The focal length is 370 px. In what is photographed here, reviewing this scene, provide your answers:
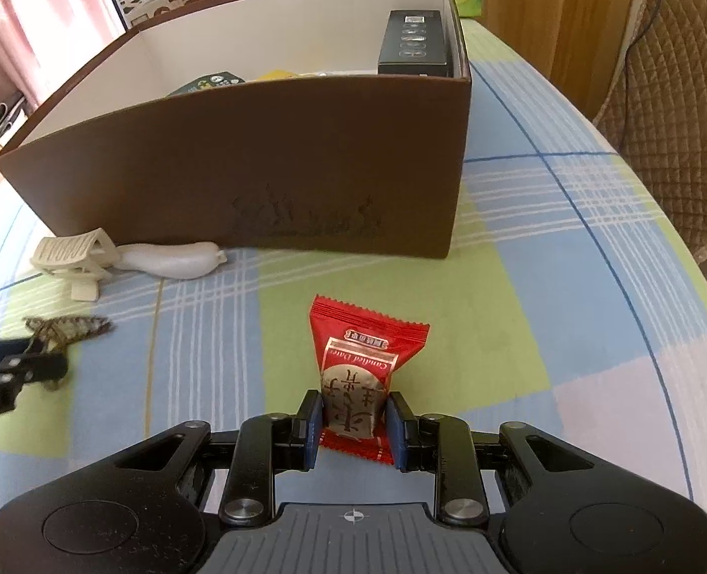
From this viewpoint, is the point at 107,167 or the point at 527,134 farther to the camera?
the point at 527,134

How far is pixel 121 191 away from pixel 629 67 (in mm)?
879

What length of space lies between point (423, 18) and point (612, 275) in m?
0.24

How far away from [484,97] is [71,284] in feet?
1.31

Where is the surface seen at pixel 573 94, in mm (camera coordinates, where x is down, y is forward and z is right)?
(-477, 707, 529)

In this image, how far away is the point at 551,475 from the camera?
0.197ft

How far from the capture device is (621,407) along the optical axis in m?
0.16

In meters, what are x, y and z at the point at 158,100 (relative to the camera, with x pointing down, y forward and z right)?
(-0.088, 0.141, -0.090)

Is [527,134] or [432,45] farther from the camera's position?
[527,134]

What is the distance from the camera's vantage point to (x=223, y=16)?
0.30m

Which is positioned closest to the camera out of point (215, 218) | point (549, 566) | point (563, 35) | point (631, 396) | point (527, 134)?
point (549, 566)

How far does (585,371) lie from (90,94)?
464 millimetres

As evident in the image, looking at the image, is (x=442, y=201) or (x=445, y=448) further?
(x=442, y=201)

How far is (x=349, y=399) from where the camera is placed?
4.75 inches

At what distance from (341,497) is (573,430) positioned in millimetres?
120

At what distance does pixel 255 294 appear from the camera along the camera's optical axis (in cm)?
22.2

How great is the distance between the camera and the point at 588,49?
597 millimetres

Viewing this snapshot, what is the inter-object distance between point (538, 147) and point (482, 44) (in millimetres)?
226

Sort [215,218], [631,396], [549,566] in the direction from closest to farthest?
[549,566] → [631,396] → [215,218]

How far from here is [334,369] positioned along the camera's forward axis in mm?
120

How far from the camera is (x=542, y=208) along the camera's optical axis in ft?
0.76

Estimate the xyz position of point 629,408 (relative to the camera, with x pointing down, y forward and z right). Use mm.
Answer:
(63, 155, 150)

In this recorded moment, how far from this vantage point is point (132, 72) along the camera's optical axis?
317 mm
